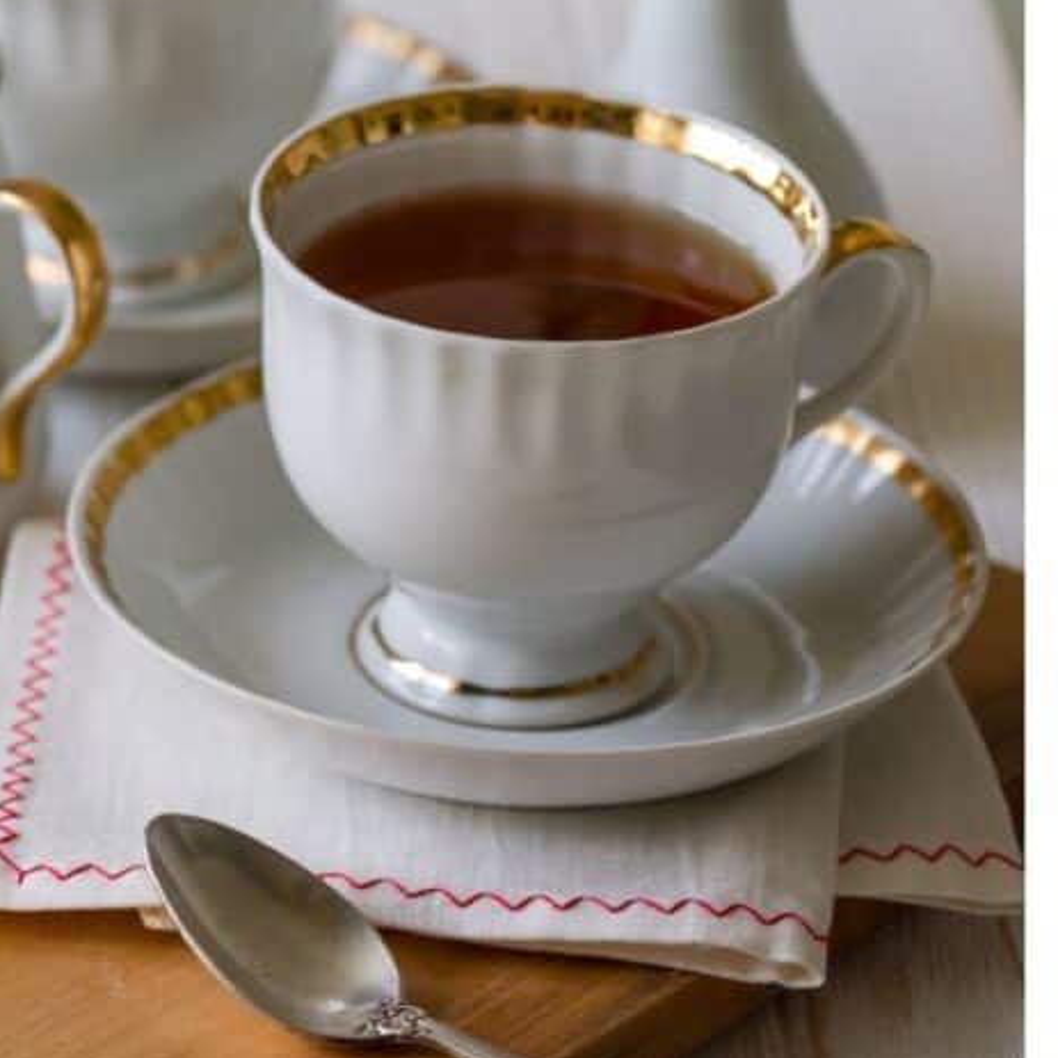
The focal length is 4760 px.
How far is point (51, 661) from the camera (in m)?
0.760
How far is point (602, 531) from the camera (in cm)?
70.5
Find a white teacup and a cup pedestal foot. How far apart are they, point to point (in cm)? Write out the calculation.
White teacup: pixel (549, 426), depth ≈ 69.4 cm
Cup pedestal foot: pixel (524, 668), depth ≈ 74.1 cm
Offset in the image plane ≈ 3.7 cm
Depth offset = 74.1 - 69.4 = 4.7 cm
Straight-line distance = √(offset in the image plane² + depth offset²) = √(3.7² + 4.7²) = 6.0 cm
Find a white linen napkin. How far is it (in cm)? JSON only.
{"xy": [410, 851], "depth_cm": 70.9}
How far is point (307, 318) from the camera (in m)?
0.711
